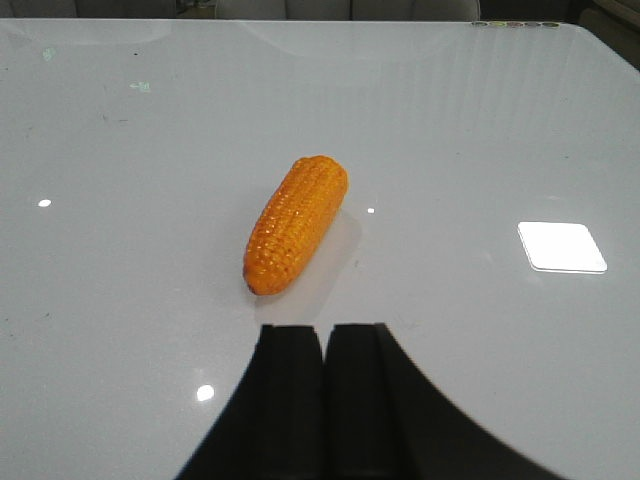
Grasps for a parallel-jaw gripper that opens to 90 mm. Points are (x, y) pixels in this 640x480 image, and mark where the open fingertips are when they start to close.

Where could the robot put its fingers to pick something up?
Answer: [[249, 220], [344, 244]]

